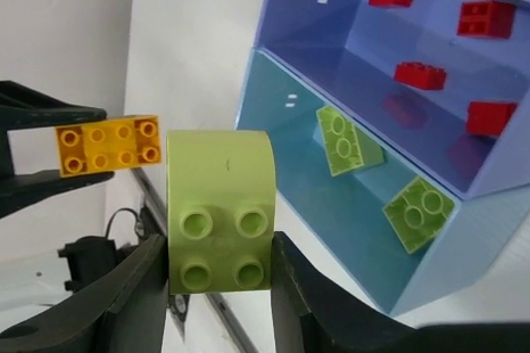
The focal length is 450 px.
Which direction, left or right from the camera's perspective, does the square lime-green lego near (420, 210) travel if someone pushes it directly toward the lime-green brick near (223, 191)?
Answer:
left
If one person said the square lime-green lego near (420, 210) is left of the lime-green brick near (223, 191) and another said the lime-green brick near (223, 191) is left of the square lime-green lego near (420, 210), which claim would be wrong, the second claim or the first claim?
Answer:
the first claim
